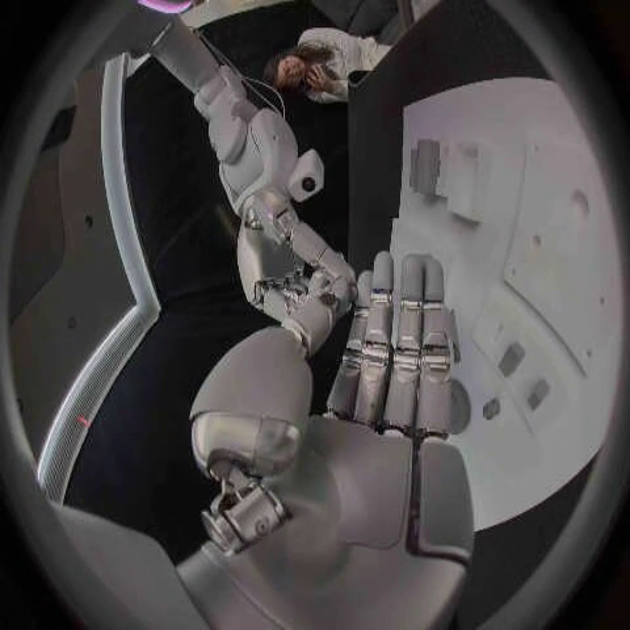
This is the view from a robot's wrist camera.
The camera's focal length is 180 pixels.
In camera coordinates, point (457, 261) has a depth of 17.2 cm.
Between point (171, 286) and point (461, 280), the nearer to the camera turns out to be point (461, 280).
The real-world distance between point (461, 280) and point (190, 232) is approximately 176.3 cm.
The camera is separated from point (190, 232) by 126.6 cm.
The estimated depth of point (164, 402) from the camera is 91.1 cm.
